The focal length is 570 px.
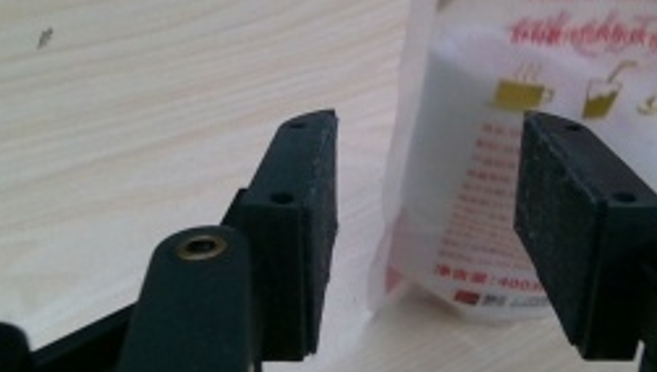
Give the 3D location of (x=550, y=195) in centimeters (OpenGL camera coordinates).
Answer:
(3.7, -0.2, -9.0)

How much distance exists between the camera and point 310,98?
11.07 inches

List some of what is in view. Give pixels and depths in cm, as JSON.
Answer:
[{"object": "pouch", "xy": [621, 43], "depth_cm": 10.5}]

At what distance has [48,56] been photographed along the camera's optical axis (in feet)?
0.97

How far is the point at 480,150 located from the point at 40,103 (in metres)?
0.22

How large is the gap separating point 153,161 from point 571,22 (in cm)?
19.8

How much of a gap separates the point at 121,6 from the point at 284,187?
0.901 ft

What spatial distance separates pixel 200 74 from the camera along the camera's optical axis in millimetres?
290

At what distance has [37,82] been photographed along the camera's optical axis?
0.934ft

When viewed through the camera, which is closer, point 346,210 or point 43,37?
point 346,210

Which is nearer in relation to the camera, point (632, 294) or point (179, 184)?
point (632, 294)

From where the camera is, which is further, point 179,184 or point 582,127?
point 179,184

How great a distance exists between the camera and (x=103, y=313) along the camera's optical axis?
217 millimetres

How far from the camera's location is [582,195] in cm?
7.8

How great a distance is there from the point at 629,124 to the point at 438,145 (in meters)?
0.04

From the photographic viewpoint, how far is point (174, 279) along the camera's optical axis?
71mm

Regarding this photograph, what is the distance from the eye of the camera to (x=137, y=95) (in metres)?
0.28

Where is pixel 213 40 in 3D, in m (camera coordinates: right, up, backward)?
(-0.060, 0.077, -0.305)
